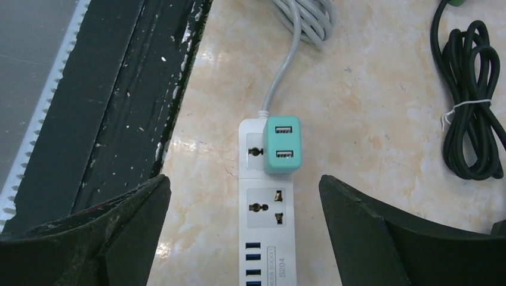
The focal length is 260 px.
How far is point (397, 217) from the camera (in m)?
0.085
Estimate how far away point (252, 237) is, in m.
0.219
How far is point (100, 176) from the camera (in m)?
0.247
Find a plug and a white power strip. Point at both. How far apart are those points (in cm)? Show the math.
Plug: at (281, 129), depth: about 19.1 cm
White power strip: at (268, 267), depth: about 21.6 cm
Gap in the image plane: about 11.5 cm
Depth gap = 21.6 - 19.1 = 2.5 cm
Total distance = sqrt(gap in the image plane^2 + depth gap^2) = sqrt(11.5^2 + 2.5^2) = 11.8 cm
